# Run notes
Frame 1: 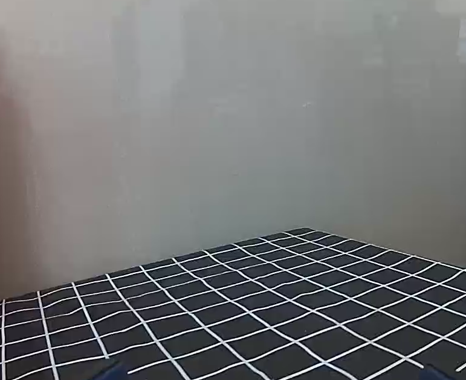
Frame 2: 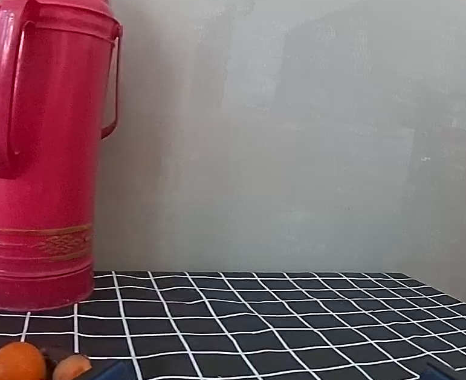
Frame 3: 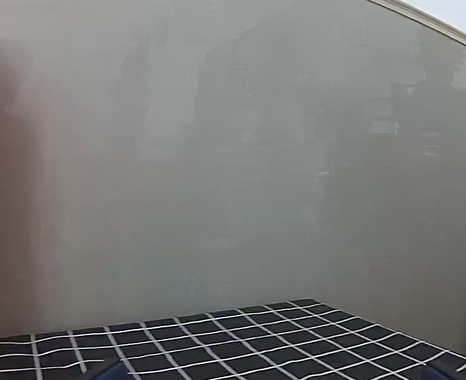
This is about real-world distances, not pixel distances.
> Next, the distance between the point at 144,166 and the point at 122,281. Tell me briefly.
14.3 cm or so.
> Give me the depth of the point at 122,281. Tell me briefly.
Around 53.9 cm.
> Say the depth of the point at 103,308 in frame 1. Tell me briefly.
About 43.6 cm from the camera.
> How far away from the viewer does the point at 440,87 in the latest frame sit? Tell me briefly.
Maybe 82.4 cm.
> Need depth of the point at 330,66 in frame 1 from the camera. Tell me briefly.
It's about 71.3 cm away.
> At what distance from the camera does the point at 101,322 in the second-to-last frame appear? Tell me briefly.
I'd estimate 37.4 cm.
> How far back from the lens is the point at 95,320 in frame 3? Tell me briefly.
Maybe 52.1 cm.
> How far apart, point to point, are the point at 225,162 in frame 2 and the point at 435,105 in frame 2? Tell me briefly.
~37.2 cm
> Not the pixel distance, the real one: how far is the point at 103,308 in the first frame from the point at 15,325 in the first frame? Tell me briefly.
roughly 9.5 cm
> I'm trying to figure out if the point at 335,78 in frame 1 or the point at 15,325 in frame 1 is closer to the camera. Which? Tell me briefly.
That's the point at 15,325 in frame 1.
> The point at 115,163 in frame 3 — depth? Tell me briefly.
About 53.6 cm.
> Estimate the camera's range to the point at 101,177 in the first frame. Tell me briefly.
I'd say 55.6 cm.
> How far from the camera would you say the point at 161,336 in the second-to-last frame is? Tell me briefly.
Around 36.2 cm.
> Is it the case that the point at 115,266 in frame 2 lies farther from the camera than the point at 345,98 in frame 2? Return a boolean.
False
